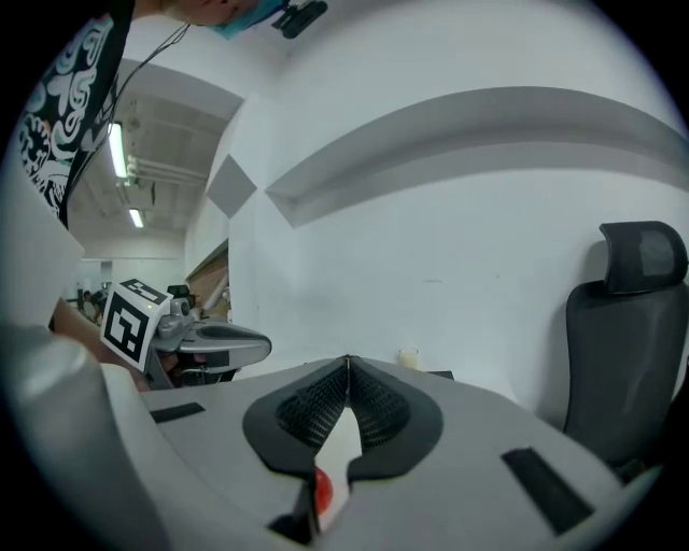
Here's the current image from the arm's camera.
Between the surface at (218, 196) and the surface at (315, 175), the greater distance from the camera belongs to the surface at (218, 196).
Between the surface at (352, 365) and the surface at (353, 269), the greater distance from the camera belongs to the surface at (353, 269).
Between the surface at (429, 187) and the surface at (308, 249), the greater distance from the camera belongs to the surface at (308, 249).
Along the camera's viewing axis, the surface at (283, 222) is 0.761 metres out.
